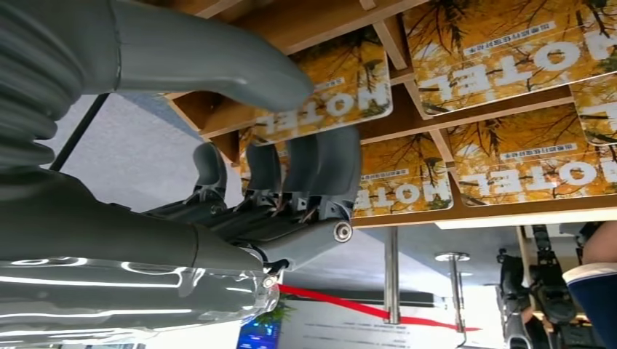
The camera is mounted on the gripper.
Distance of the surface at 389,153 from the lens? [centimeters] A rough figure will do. 16 centimeters.
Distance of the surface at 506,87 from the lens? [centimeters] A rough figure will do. 10 centimeters.
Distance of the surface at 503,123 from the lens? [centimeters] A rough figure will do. 14 centimeters.
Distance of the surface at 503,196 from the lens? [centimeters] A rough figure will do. 13 centimeters.
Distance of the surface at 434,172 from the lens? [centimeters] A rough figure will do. 15 centimeters.
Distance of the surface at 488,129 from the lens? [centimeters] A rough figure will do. 14 centimeters.
